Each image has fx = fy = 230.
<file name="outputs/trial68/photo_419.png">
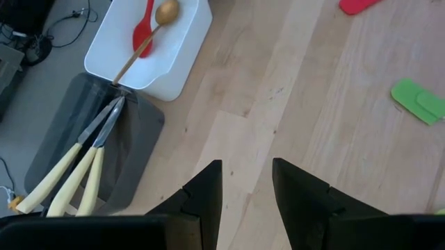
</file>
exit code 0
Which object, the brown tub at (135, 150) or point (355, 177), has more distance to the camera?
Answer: The brown tub at (135, 150) is more distant.
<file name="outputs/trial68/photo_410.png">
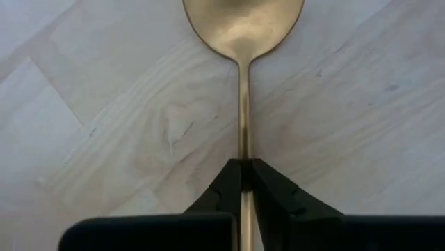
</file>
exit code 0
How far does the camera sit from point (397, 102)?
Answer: Looks like 4 inches.
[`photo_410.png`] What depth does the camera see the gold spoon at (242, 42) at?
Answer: Close to 4 inches.
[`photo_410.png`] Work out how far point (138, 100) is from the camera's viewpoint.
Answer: The depth is 5 inches.
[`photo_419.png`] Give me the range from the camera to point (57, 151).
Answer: Somewhere near 13 inches.
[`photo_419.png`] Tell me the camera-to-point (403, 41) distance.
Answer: Its depth is about 12 inches.
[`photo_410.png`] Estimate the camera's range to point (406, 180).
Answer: About 4 inches from the camera.
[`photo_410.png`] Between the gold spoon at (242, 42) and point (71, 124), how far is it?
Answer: I get 4 inches.
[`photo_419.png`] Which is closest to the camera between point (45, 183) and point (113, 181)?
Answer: Point (45, 183), it seems.
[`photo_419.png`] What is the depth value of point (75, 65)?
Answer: I'd estimate 65 inches.
